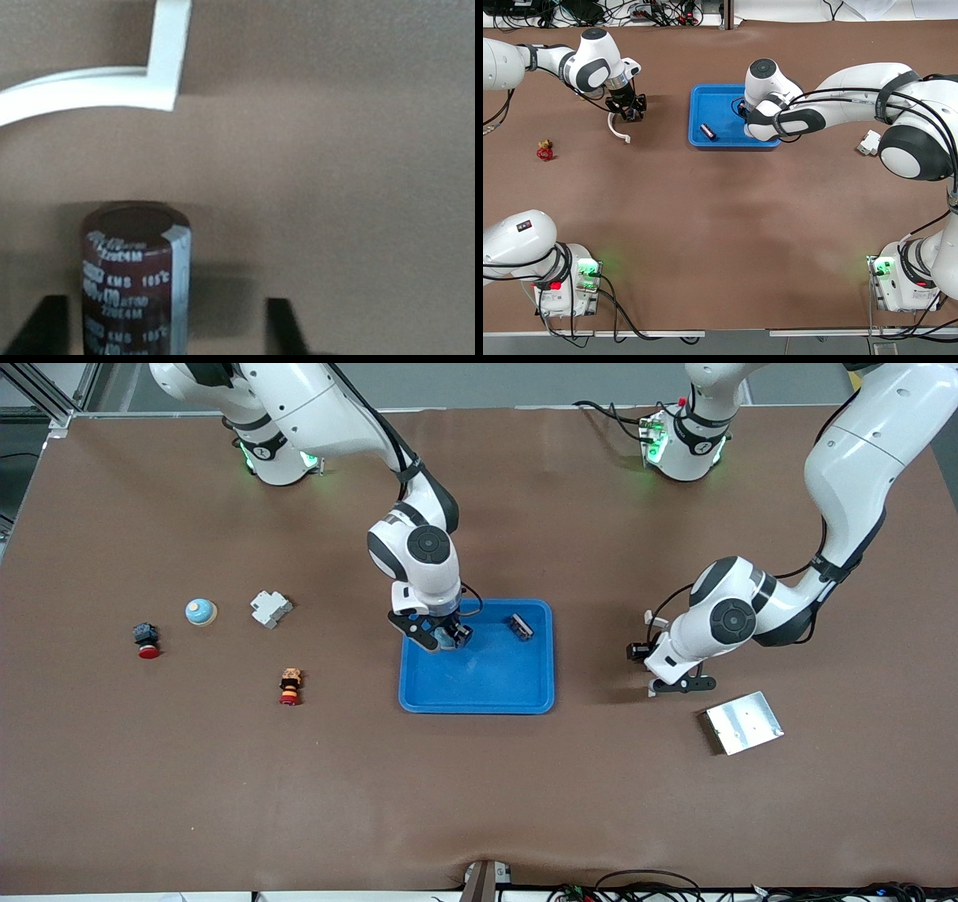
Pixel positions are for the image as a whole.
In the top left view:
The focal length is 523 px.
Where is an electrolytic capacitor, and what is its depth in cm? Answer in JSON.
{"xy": [136, 300], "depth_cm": 13.1}
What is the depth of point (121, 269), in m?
0.129
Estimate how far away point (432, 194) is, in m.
0.158
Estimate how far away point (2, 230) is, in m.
0.156
